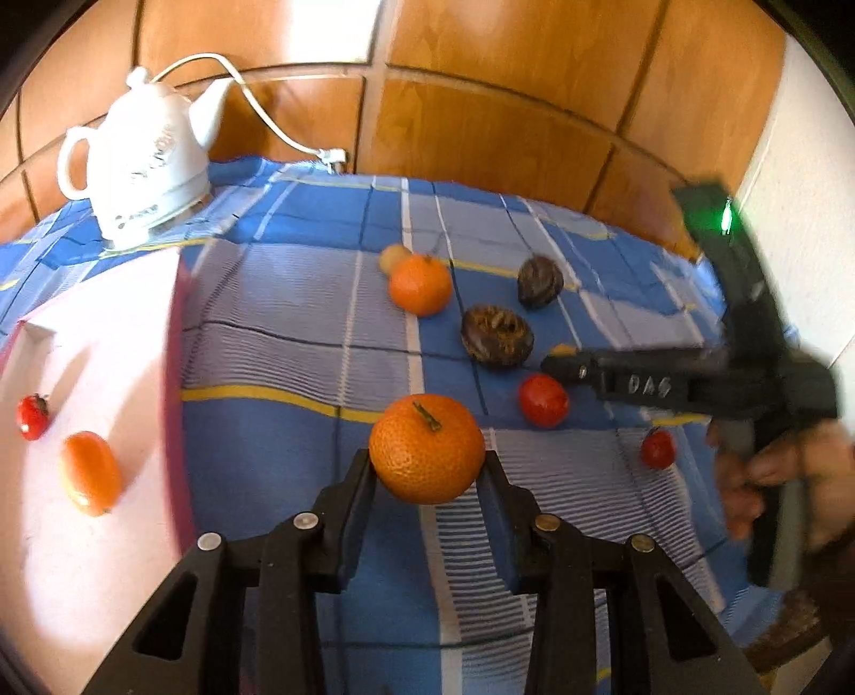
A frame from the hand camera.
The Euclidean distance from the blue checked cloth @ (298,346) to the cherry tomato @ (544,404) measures 14.1cm.
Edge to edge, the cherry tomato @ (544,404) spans 3.0cm.
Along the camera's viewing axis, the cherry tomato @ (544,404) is 16.8cm out.
